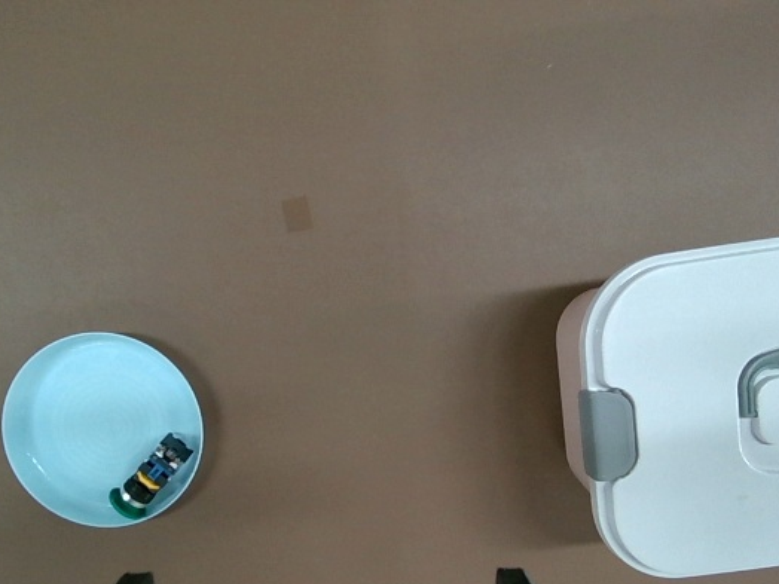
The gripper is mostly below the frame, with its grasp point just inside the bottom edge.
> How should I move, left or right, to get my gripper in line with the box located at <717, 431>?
Right
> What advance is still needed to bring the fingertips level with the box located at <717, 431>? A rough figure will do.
9 in
